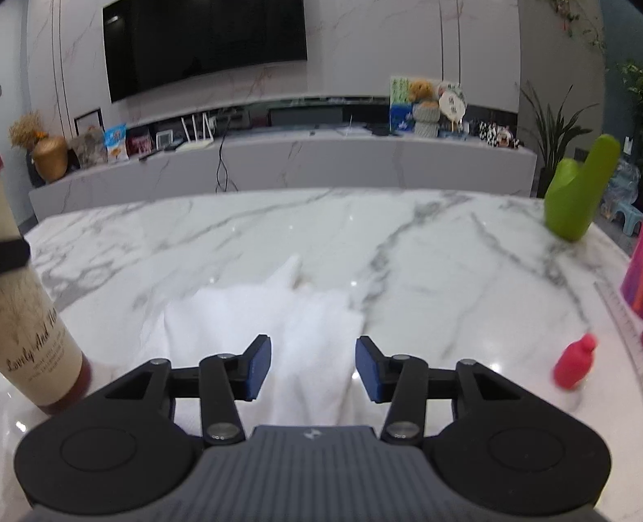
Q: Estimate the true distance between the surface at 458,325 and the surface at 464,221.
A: 200 millimetres
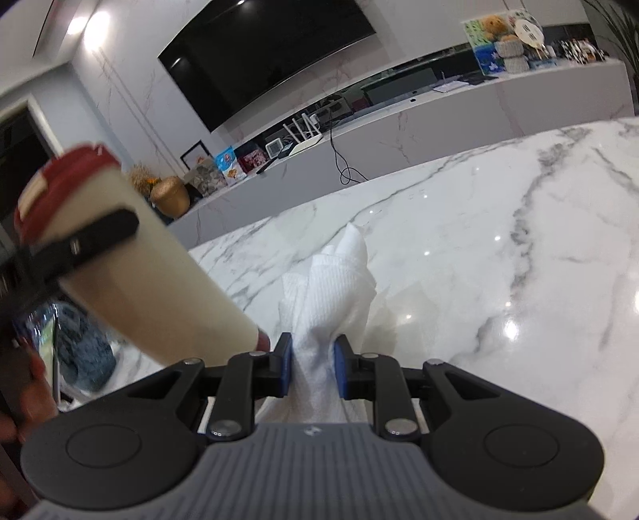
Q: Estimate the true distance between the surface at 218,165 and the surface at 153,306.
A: 2044 millimetres
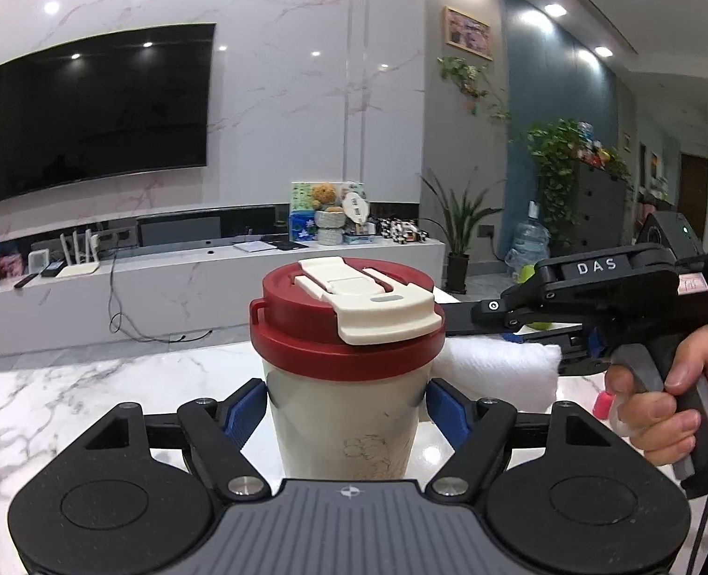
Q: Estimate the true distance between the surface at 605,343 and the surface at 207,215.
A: 1712 millimetres
